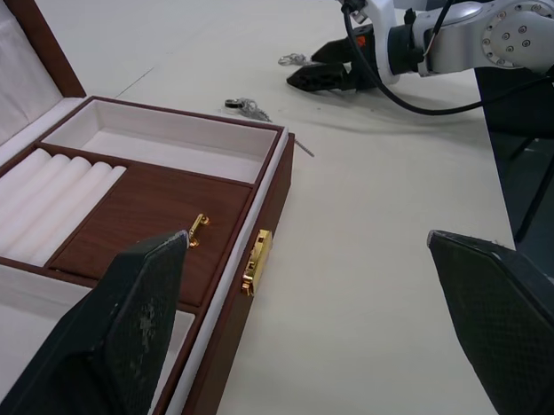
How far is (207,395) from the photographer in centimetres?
14.6

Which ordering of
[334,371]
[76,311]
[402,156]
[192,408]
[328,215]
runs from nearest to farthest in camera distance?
[76,311]
[192,408]
[334,371]
[328,215]
[402,156]

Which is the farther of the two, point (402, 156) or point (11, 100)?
point (402, 156)

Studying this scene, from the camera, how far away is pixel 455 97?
0.395 m

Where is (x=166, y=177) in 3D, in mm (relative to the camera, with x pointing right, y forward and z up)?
(-64, 204, 17)

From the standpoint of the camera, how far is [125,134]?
28.3 cm

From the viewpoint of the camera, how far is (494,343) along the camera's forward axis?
0.235 ft

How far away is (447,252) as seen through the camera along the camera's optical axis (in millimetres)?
88

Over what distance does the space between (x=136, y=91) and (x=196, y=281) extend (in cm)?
30.9

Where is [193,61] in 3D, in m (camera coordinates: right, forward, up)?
(-0.108, 0.449, 0.187)

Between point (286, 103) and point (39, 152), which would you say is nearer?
point (39, 152)

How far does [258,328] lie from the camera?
0.665 ft

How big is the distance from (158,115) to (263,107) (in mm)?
137

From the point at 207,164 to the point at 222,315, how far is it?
143mm

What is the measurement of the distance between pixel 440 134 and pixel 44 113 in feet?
1.137

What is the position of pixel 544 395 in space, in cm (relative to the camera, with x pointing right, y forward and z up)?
(4.6, 6.0, -3.3)

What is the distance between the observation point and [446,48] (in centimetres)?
32.5

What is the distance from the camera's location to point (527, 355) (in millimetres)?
62

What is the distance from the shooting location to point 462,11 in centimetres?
31.0

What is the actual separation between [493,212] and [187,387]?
25.4cm

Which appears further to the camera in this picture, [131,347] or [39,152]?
[39,152]

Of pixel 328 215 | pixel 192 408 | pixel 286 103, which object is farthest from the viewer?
pixel 286 103

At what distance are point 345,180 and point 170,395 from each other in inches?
8.42
